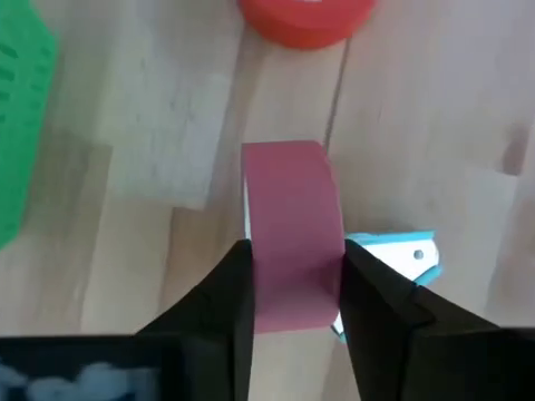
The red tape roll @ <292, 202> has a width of 0.024 metres.
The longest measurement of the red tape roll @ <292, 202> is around 0.056 metres.
